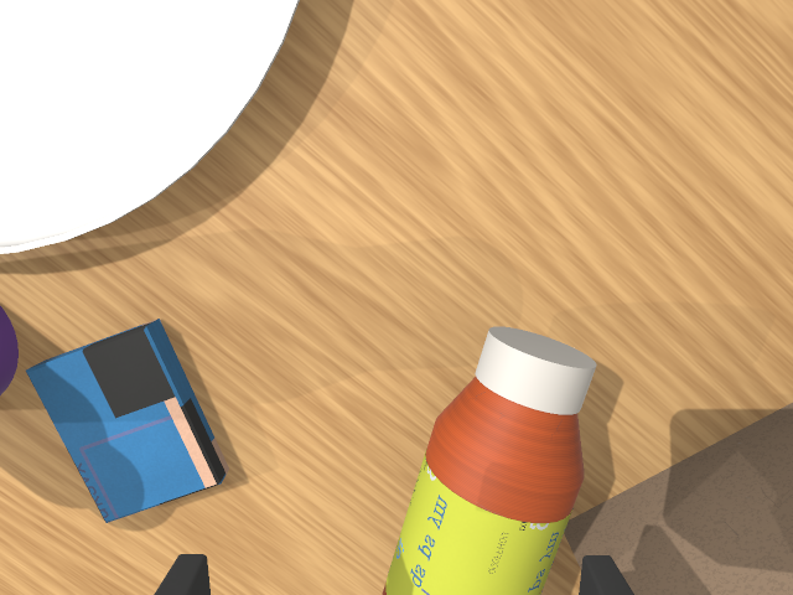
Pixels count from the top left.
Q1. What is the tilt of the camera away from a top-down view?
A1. 12°

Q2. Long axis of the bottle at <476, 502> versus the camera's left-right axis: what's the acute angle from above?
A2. 75°

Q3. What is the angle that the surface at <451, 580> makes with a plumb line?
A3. 64°

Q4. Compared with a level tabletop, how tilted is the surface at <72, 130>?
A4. 0°

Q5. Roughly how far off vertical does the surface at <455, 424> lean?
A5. 19°

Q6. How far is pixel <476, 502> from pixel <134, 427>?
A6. 4 inches

